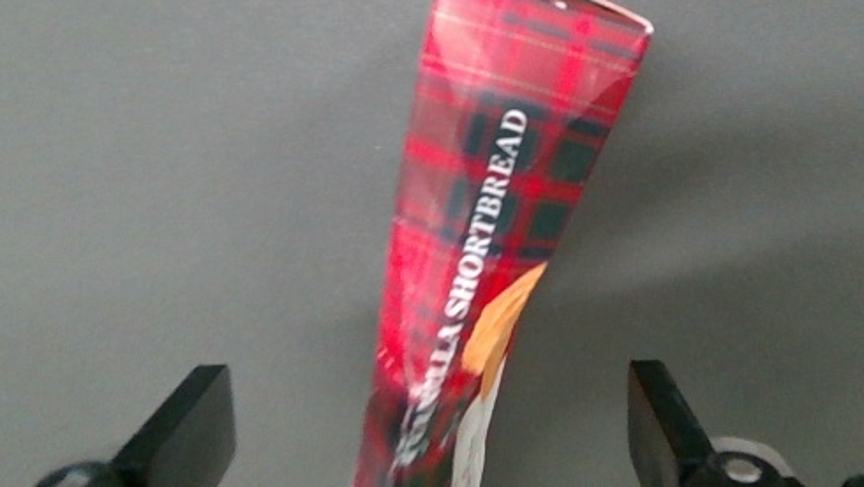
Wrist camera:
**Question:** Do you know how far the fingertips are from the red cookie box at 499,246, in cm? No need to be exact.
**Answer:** 5 centimetres

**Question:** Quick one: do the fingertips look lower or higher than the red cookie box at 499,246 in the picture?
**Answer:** lower

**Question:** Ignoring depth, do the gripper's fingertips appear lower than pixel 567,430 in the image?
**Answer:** no

